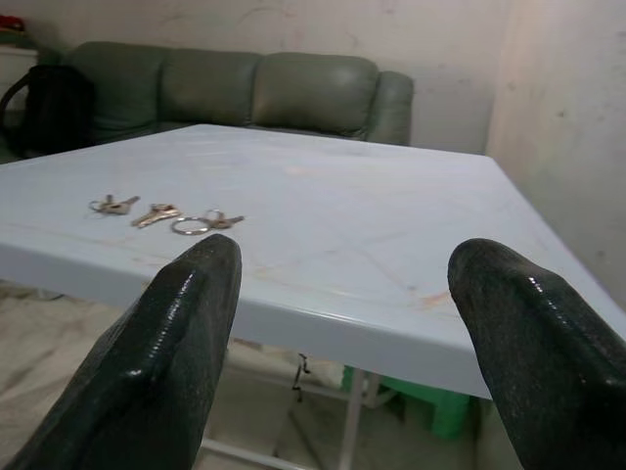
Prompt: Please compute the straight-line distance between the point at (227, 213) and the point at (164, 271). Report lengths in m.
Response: approx. 0.380m

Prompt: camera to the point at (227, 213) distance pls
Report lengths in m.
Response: approx. 0.447m

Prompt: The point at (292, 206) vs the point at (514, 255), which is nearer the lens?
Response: the point at (514, 255)

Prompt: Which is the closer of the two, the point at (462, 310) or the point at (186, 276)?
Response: the point at (186, 276)

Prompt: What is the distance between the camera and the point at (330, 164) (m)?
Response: approx. 0.739m

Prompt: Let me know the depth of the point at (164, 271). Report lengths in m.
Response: approx. 0.074m

